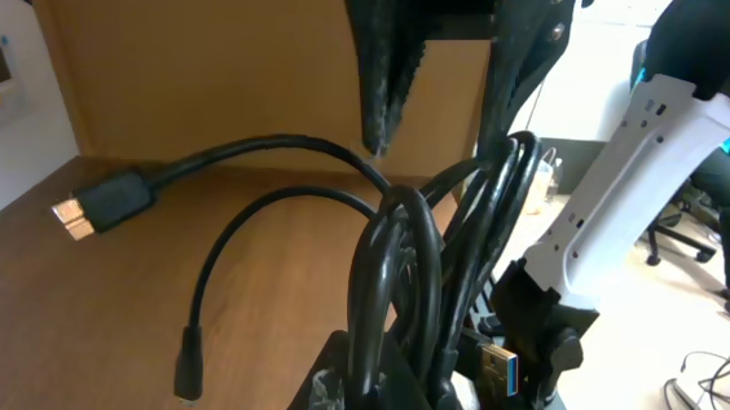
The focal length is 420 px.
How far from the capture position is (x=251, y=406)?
43.8 centimetres

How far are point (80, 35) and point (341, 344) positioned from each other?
0.948 m

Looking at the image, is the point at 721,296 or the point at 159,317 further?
the point at 721,296

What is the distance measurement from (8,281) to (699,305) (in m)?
2.512

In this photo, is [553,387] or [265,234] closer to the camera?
[553,387]

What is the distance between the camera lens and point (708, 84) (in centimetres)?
28.1

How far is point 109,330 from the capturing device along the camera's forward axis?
1.671ft

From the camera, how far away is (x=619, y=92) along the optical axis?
2464 millimetres

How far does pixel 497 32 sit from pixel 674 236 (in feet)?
9.384

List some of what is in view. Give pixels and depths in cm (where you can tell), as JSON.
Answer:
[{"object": "small plug", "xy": [188, 374]}, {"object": "blue USB plug", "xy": [505, 369], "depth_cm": 42.6}, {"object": "cables", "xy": [400, 270]}, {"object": "flat plug", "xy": [97, 205]}]

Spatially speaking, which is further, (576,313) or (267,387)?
(267,387)

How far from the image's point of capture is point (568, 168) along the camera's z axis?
2.703m

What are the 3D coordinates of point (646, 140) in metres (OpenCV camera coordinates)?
(0.213, -0.049, 0.313)

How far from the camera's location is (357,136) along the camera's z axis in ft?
2.948

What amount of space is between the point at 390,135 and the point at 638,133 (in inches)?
9.88

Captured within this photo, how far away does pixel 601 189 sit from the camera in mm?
341

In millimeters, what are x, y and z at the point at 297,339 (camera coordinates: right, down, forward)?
(-84, 167, 521)

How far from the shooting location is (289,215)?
768mm
